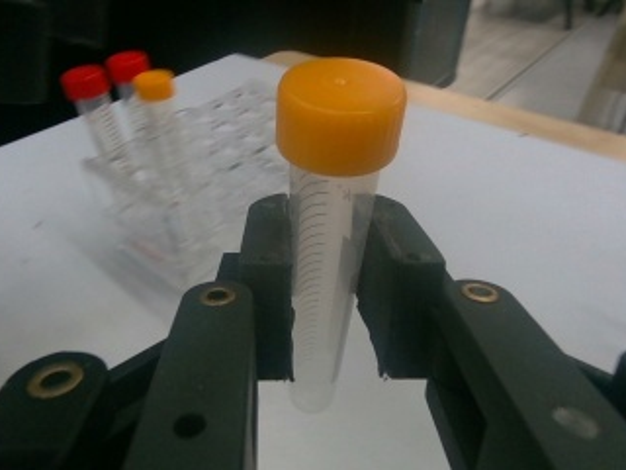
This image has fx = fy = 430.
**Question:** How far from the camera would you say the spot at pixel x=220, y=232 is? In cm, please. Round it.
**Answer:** 29 cm

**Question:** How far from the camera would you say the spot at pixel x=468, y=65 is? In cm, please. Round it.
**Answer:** 240 cm

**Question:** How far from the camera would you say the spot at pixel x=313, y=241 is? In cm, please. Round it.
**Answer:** 8 cm

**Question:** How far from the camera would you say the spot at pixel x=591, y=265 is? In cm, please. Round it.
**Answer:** 29 cm

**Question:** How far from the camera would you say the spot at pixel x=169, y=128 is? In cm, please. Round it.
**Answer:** 23 cm

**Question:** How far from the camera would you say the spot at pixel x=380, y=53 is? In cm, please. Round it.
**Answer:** 147 cm

